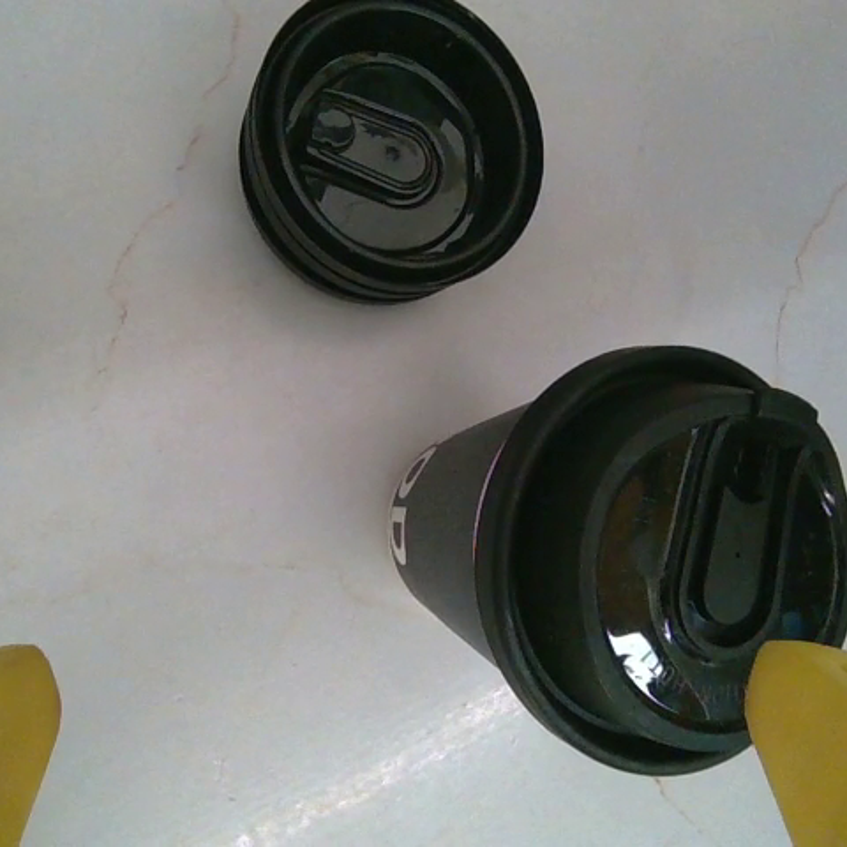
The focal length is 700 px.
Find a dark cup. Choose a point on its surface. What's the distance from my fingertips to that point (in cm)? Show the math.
Where the fingertips would meet: at (400, 680), depth ~ 9.4 cm
Dark cup: at (644, 524), depth ~ 12.8 cm
Ahead = object depth - fingertip depth = 12.8 - 9.4 = 3.4 cm
Right of the fingertips ~ 4.6 cm
Down from the fingertips ~ -1.6 cm
Distance = sqrt(ahead**2 + right**2 + down**2) = sqrt(3.4**2 + 4.6**2 + (-1.6)**2) = 5.9 cm
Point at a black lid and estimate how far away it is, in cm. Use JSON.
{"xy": [390, 145], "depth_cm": 21.6}
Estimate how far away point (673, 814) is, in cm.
26.9
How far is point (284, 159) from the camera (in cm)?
19.0
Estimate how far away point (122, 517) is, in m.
0.214
